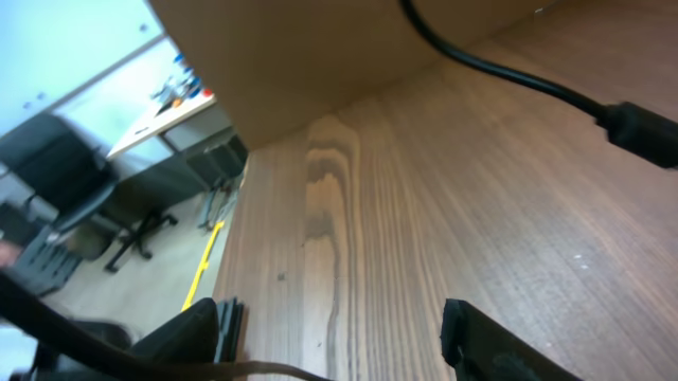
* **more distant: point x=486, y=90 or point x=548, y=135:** point x=486, y=90
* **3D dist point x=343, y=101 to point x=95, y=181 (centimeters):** 229
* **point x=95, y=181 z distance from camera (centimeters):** 229
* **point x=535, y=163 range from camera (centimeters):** 36
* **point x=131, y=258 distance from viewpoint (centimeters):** 241
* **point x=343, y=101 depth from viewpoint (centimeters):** 68
